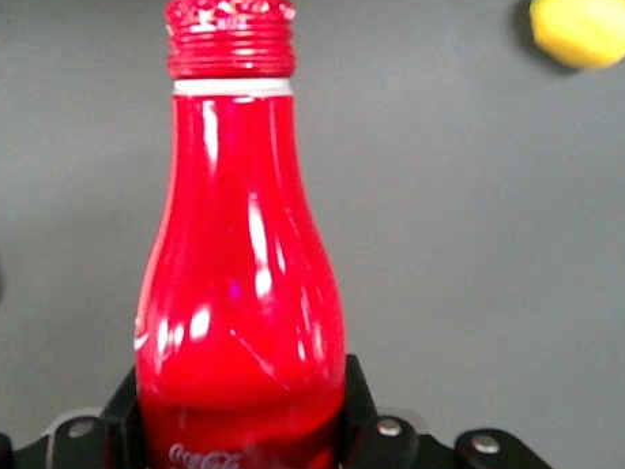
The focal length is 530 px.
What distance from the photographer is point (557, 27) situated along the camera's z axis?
1.251 feet

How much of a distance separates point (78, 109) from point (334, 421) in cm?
33.8

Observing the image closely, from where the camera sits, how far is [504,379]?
1.651ft

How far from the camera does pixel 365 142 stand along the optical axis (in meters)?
0.422

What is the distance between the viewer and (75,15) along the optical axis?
36.3cm

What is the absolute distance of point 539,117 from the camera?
1.442 feet

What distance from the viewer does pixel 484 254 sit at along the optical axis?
465mm

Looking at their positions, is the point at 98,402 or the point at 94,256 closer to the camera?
the point at 94,256

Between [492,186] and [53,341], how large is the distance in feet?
1.276

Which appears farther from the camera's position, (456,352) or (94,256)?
(456,352)

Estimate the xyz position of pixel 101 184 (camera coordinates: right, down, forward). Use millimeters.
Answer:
(-166, -39, 399)

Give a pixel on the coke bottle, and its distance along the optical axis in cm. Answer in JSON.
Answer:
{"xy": [240, 282], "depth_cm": 12.0}

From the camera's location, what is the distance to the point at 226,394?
0.395 feet

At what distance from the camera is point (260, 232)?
0.121m

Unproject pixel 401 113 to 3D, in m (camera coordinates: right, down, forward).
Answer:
(0.070, -0.097, 0.420)

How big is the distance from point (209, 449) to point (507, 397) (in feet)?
1.468

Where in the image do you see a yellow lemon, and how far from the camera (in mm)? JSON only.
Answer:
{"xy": [587, 21], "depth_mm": 375}

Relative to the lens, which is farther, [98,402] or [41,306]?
[98,402]
